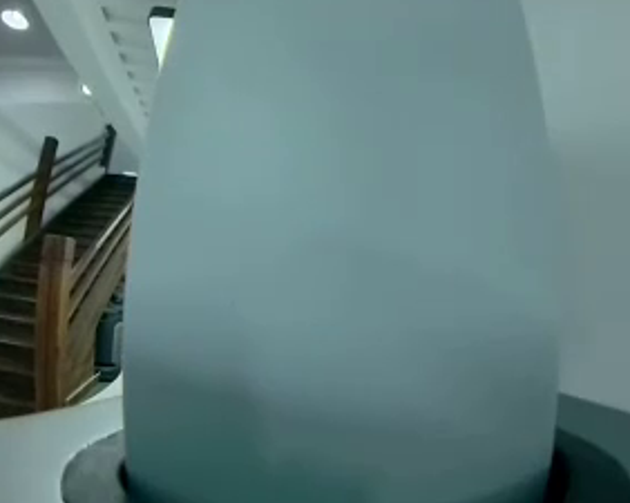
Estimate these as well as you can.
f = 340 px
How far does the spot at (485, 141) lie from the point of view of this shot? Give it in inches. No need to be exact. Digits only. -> 3
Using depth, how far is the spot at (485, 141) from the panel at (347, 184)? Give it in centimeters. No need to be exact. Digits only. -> 3
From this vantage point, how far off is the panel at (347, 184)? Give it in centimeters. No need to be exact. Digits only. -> 7
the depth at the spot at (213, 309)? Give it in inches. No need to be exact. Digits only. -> 3
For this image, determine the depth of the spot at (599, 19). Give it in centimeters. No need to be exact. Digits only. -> 30
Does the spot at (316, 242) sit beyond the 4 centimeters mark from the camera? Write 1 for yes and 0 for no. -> 1
